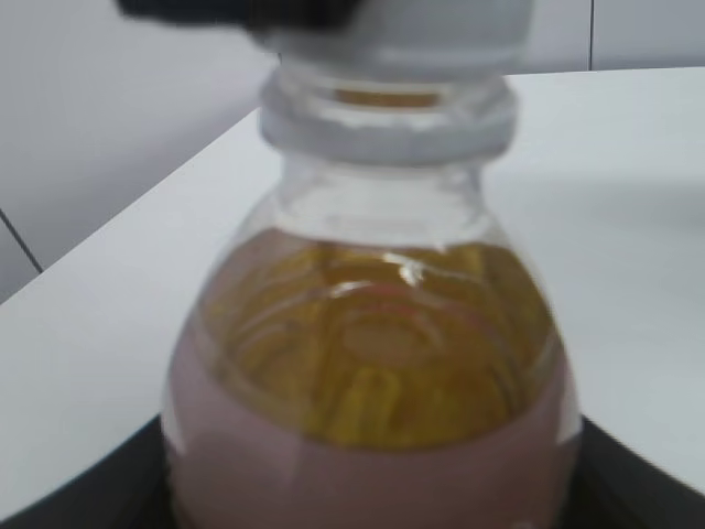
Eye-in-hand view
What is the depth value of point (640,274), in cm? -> 30.9cm.
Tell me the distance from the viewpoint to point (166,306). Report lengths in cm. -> 37.4cm.
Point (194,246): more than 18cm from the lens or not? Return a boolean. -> True
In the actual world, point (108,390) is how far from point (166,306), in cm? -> 7.4cm.
